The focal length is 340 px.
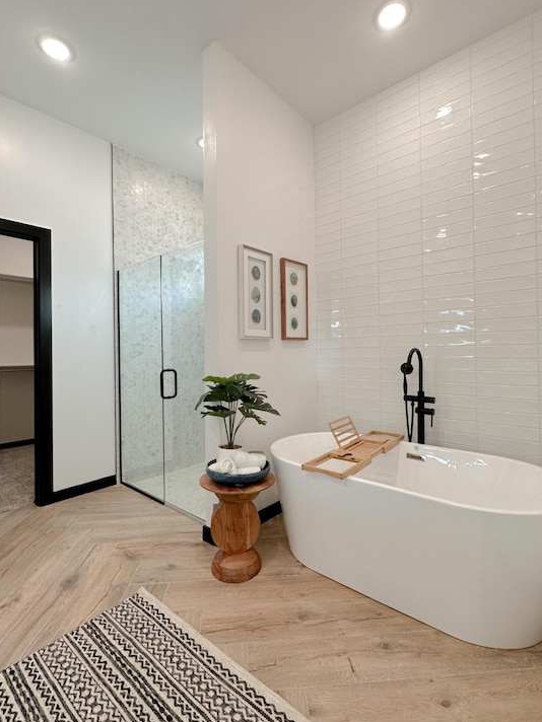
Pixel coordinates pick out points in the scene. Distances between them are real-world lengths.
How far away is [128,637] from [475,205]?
2922 mm

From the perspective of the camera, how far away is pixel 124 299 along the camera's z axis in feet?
10.5

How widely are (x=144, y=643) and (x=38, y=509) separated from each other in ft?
5.83

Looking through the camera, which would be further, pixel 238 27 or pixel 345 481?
pixel 238 27

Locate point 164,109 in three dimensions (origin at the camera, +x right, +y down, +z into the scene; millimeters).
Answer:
(-844, -2020, 2677)

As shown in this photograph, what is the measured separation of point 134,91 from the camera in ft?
8.20

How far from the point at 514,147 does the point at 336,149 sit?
130 cm

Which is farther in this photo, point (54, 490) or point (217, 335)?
point (54, 490)

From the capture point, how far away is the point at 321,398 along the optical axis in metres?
2.95

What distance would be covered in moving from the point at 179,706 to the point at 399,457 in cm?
161

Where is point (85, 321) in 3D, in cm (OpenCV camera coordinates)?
(-161, -35, 300)

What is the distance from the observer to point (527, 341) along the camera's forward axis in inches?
78.1

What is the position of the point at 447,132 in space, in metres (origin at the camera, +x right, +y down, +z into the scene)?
(1.17, -1.53, 2.22)

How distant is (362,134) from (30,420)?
5.16 meters

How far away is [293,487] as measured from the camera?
74.2 inches

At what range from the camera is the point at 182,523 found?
2458 millimetres

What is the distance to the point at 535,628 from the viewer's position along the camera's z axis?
4.52ft

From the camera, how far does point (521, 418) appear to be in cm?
202

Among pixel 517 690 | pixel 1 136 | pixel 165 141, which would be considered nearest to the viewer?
pixel 517 690

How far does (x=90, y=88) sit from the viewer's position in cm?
246

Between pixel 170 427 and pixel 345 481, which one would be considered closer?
pixel 345 481

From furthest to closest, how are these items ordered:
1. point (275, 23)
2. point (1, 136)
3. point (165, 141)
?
point (165, 141) → point (1, 136) → point (275, 23)

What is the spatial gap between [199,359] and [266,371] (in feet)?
2.89
